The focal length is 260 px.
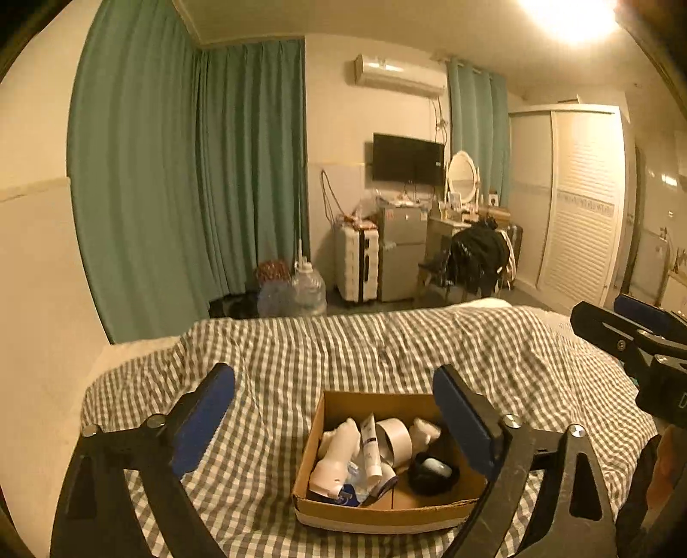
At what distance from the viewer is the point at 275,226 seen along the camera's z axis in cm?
232.1

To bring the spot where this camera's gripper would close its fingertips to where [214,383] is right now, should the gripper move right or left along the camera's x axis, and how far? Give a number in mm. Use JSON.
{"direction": "left", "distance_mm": 50}

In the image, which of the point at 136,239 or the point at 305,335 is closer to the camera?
the point at 305,335

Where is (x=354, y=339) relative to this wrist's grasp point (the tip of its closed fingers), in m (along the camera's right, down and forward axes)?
(0.047, 0.065, 0.444)

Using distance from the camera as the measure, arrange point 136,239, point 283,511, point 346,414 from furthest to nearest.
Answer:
1. point 136,239
2. point 346,414
3. point 283,511

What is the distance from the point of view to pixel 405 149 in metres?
2.04

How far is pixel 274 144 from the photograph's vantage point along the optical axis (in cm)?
199.3

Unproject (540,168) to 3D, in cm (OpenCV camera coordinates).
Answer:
(208.9, -126.4, 181.8)

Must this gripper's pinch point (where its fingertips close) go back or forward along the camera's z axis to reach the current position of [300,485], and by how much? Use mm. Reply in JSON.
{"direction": "forward", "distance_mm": 100}

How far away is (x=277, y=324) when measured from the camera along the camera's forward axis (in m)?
0.62

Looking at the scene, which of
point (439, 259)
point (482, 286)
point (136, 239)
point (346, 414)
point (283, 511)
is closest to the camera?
point (283, 511)

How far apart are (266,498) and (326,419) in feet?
0.53

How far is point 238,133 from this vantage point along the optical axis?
1869 mm

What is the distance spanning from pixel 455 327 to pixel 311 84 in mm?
2313

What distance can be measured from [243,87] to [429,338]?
2.42m

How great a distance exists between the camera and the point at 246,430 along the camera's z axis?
34.4 cm

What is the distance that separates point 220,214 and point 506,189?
2.97 meters

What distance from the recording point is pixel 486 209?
2129 millimetres

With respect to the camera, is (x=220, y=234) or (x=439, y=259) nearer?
(x=439, y=259)

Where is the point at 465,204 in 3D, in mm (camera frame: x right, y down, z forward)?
(1292, -885, 2255)

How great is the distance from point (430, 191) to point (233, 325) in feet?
7.67

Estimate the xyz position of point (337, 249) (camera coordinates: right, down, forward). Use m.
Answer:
(0.035, -0.377, 2.185)

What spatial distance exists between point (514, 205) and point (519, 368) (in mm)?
2755

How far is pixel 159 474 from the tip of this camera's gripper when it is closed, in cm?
9.6

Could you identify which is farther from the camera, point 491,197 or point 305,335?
point 491,197

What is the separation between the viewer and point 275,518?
0.801ft

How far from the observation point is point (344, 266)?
204.7 centimetres
